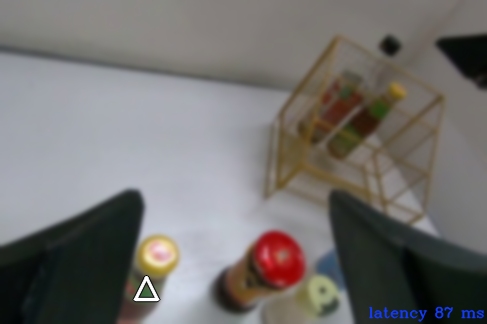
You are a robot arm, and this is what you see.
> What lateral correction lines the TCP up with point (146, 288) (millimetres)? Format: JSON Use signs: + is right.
{"right_mm": -81}
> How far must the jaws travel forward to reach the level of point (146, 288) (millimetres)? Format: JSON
{"estimate_mm": 14}
